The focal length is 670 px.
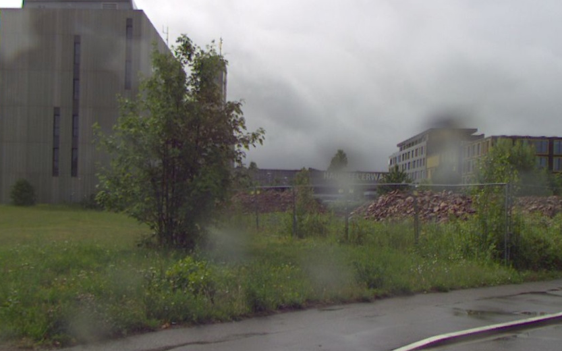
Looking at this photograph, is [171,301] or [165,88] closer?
[171,301]

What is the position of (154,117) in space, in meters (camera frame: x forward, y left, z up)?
(16.95, 3.23, 1.42)

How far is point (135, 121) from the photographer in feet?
53.0

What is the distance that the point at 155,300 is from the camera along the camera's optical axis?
8226mm

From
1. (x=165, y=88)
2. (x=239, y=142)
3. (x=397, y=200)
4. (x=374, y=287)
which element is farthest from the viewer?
(x=397, y=200)

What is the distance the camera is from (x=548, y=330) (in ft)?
28.7

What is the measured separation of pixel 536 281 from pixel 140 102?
1050 cm

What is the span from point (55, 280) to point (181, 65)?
752cm

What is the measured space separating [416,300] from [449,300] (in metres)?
0.51

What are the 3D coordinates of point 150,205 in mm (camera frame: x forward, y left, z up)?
(16089, 3165, -702)

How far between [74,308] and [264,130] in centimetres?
989

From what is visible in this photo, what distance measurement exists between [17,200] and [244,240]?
199ft

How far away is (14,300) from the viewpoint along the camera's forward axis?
25.4 ft

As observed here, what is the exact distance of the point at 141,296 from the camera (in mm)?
8350

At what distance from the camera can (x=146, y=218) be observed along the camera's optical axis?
1646 cm

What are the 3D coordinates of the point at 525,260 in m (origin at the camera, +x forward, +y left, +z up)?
(15.00, -5.37, -1.82)

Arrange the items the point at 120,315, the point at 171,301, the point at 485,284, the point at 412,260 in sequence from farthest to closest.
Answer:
1. the point at 412,260
2. the point at 485,284
3. the point at 171,301
4. the point at 120,315

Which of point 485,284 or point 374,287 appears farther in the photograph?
point 485,284

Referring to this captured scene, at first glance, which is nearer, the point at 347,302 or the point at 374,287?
the point at 347,302

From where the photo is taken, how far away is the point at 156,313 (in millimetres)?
8048

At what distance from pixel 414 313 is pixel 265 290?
2078 mm

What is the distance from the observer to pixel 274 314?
8.80 metres

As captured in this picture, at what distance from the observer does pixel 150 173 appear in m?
16.5
